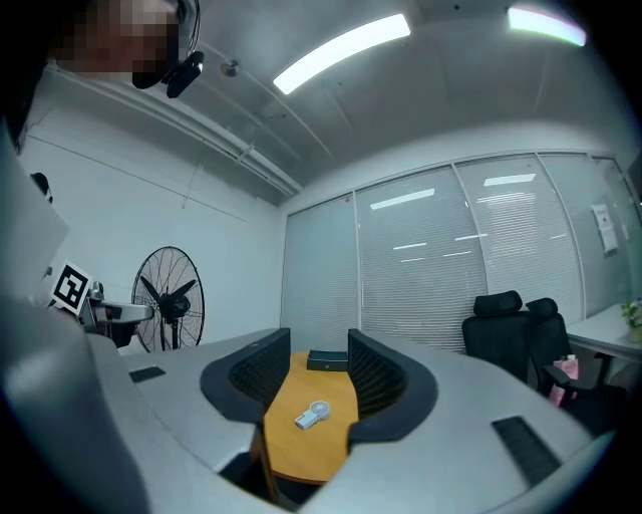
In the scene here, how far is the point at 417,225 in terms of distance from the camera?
1.254m

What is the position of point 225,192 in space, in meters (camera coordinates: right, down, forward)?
(-1.328, -0.860, 1.813)

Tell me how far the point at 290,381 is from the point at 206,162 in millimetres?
2611

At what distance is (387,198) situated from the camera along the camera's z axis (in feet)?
4.860

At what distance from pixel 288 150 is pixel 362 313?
2.524m

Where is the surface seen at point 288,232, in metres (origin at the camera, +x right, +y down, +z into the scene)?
(-0.495, -0.331, 2.248)

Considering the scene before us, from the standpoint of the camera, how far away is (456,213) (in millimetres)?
1062

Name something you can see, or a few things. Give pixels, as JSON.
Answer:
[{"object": "small fan", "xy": [308, 414]}]

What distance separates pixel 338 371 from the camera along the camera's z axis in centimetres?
73.8

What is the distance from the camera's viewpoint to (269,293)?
6.628 feet

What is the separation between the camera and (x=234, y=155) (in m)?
1.510

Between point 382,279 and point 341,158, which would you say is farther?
point 341,158

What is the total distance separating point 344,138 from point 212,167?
6.667 ft

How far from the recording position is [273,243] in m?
2.293

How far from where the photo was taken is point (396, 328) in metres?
1.159

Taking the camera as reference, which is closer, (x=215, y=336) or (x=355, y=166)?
(x=215, y=336)

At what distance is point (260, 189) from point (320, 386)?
264.0 cm
